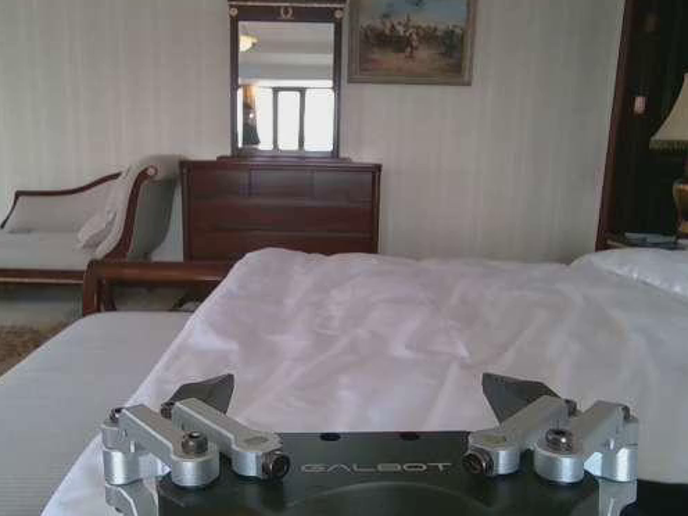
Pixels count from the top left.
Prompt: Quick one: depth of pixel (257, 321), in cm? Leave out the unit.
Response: 103

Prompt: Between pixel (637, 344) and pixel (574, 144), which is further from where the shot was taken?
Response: pixel (574, 144)

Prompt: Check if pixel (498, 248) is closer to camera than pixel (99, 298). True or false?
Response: false

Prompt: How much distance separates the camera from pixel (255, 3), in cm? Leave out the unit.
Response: 331

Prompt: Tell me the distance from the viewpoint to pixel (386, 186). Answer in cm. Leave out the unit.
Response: 366

